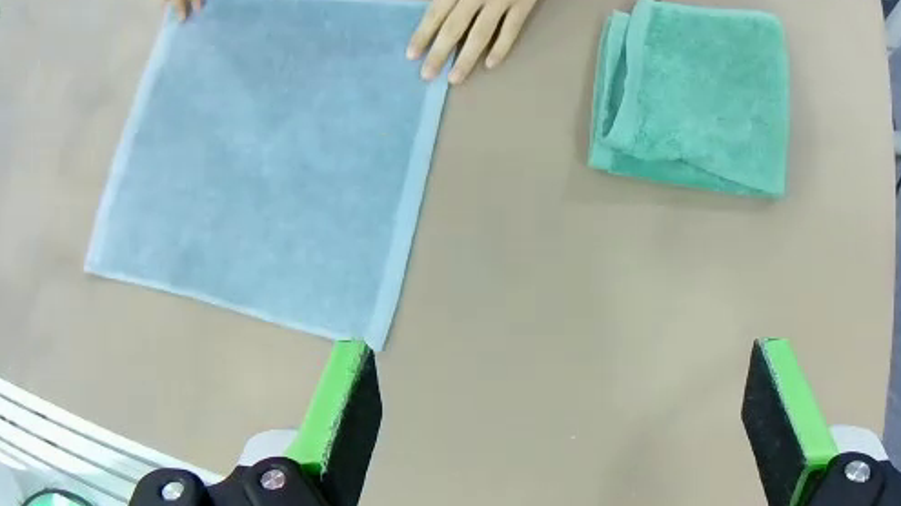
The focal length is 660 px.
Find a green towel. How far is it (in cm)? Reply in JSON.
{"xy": [690, 99], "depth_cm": 56.6}
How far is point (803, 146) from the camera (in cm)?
58.5
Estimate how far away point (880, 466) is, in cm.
9.9
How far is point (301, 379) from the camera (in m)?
0.532
